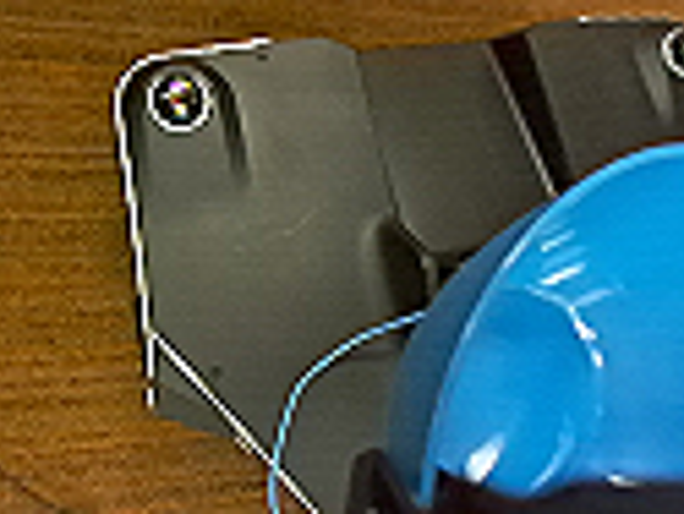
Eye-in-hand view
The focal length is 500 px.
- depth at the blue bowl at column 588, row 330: 196mm
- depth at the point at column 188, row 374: 387mm
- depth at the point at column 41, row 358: 638mm
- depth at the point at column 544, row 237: 177mm
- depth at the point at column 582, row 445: 192mm
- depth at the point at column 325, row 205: 446mm
